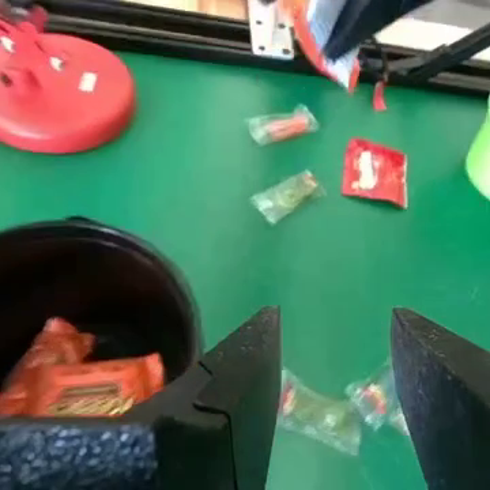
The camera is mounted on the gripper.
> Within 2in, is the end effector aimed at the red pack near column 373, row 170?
No.
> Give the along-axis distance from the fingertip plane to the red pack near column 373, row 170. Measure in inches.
15.5in.
